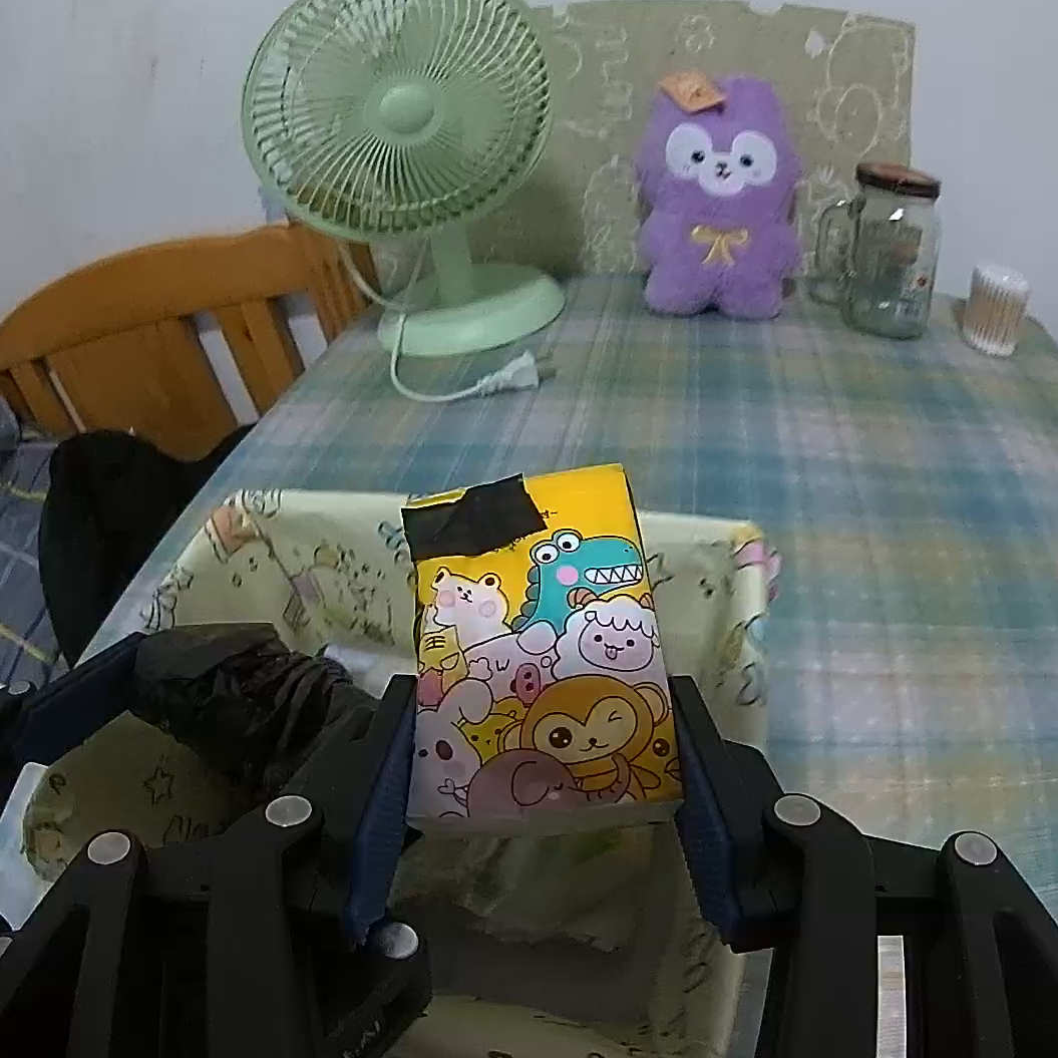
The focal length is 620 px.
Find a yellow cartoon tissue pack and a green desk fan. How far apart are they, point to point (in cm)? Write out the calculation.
Yellow cartoon tissue pack: pixel (543, 681), depth ≈ 10.8 cm
Green desk fan: pixel (397, 93), depth ≈ 30.9 cm
Offset in the image plane ≈ 31.8 cm
Depth offset = 30.9 - 10.8 = 20.1 cm
Total distance = sqrt(offset in the image plane^2 + depth offset^2) = sqrt(31.8^2 + 20.1^2) = 37.6 cm
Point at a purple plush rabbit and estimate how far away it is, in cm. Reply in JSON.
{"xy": [721, 169], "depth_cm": 41.4}
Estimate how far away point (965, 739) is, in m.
0.20
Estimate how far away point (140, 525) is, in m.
0.68
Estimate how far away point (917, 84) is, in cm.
36.3
